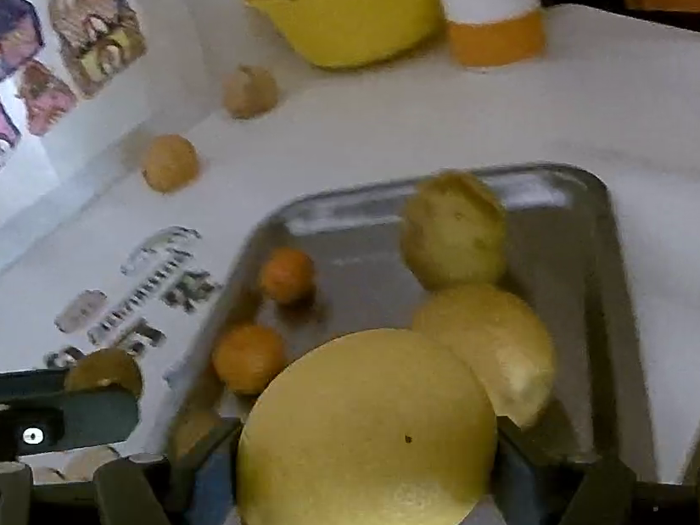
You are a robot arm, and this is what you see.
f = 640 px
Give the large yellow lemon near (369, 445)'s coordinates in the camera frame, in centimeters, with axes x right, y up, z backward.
0.1, -3.0, -11.1
